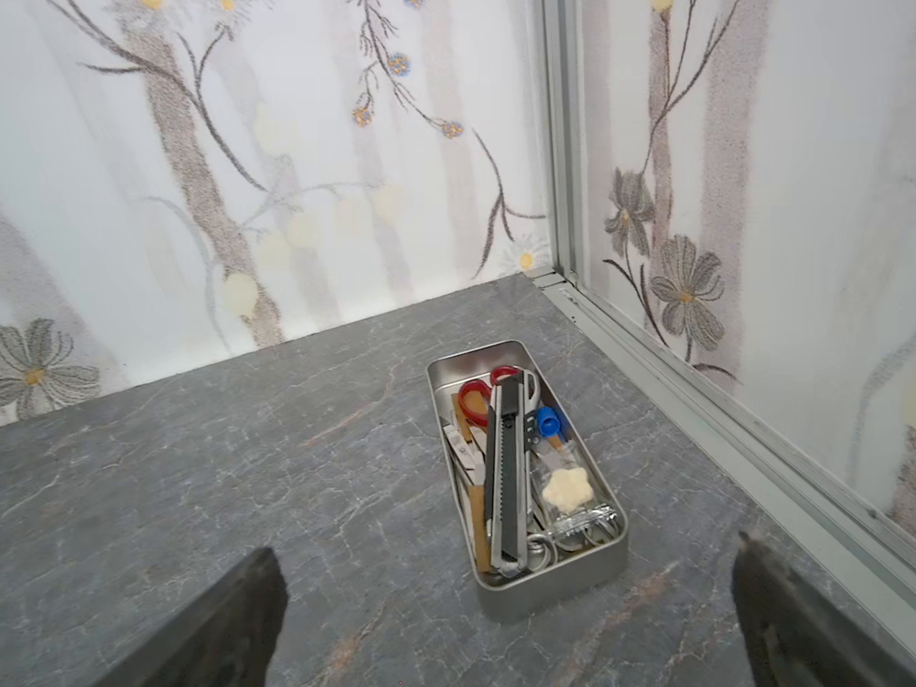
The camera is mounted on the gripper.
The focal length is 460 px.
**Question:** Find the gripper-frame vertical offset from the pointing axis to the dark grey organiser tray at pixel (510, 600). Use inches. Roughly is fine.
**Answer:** 5 inches down

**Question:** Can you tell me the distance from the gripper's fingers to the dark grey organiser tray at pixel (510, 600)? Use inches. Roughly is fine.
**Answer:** 6 inches

